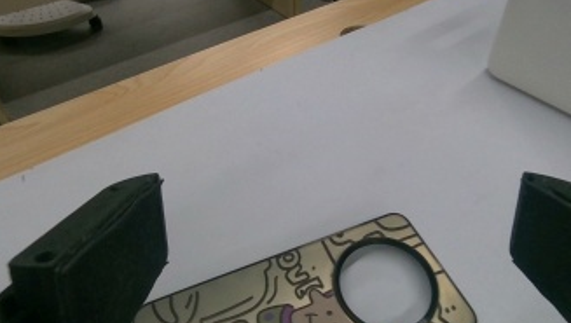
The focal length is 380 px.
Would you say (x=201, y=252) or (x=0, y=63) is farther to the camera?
(x=0, y=63)

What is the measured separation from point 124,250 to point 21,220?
0.231 metres

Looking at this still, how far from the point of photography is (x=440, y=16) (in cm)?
42.3

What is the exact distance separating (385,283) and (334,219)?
51 millimetres

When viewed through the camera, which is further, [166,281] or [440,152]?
[440,152]

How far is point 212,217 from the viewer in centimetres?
24.9

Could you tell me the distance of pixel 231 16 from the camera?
169.1 centimetres

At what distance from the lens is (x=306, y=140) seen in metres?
0.294

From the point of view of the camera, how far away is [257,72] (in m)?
0.357

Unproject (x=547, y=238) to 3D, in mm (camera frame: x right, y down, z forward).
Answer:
(51, 15, 71)

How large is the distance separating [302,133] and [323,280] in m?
0.129

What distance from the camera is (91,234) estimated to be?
2.45 inches

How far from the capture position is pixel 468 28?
40.3 centimetres

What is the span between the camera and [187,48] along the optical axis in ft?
5.036

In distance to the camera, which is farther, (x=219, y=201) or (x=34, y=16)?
(x=34, y=16)

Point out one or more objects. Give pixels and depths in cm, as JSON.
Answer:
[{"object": "plate", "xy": [313, 311], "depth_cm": 19.2}]

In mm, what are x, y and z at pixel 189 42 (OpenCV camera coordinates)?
(-390, -483, 1561)

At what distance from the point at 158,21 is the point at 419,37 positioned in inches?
60.80
